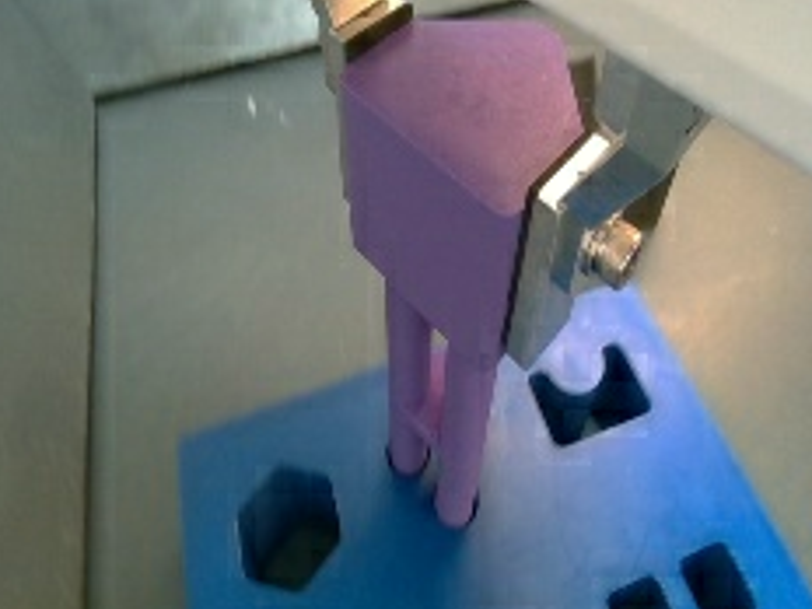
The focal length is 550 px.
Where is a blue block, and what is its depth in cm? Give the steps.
Pixel: (635, 575)
Opposite edges: (187, 545), (778, 545)
Size in pixels = 778 - 187 = 591 px
Real size ≈ 23.4 cm
Depth = focal length × real size / size in pixels = 550 × 23.4 / 591 = 21.8 cm
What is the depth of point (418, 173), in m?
0.128
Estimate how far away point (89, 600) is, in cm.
25.3
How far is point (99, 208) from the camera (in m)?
0.378
